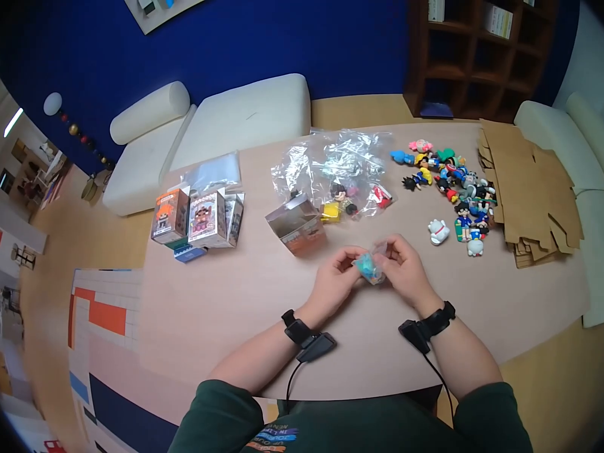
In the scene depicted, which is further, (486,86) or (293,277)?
(486,86)

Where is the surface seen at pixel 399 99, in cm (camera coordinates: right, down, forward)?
(84.1, -111.3, 167.4)

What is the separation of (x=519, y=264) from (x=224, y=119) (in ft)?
5.588

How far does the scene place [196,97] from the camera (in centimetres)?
183.0

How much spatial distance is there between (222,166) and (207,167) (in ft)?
0.185

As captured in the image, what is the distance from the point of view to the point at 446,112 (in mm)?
1526

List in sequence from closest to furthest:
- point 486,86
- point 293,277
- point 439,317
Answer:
1. point 439,317
2. point 293,277
3. point 486,86

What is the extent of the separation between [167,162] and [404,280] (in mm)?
1798

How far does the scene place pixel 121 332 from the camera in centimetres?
135.1

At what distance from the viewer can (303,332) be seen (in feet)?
1.200

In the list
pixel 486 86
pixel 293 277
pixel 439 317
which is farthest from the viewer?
pixel 486 86

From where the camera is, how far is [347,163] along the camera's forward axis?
1.616ft

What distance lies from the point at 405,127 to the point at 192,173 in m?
0.664

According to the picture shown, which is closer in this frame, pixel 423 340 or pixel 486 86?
pixel 423 340

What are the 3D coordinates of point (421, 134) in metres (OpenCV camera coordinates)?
(0.345, -0.269, 0.574)

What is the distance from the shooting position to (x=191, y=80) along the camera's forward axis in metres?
1.726

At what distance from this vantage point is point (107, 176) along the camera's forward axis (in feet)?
8.382

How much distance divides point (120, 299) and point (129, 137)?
1.520 metres

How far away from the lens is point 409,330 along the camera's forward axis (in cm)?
34.0

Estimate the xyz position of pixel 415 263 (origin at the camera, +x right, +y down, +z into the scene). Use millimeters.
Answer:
(188, 61, 349)

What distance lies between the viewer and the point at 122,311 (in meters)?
1.415

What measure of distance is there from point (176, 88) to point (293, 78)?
100.3 cm
